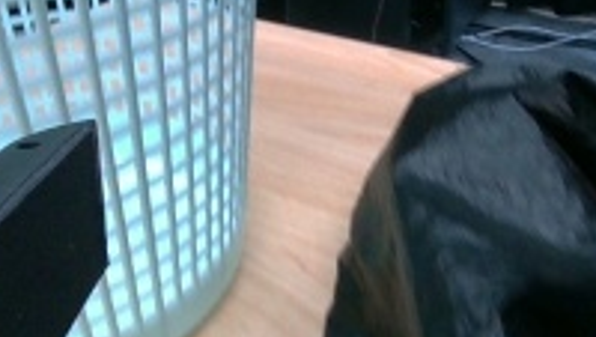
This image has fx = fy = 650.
> How much distance separates the camera from the bag seen at (520, 263)?
(A) 0.176 metres (B) 0.106 metres (C) 0.294 metres (D) 0.063 metres
A
> In this photo, does the surface at (43, 272) lie less than 0.2 metres from the point the shot was taken from?
(A) No (B) Yes
B
> From the camera, how far is the surface at (40, 266)?
(A) 0.350 metres (B) 0.166 metres (C) 0.078 metres
C
> Estimate the distance between the camera and the surface at (73, 141).
(A) 0.088 metres (B) 0.052 metres (C) 0.030 metres
A
> how much further is the surface at (350, 13) than the surface at (227, 43) from the cam
(A) 1.381 metres (B) 0.674 metres
A
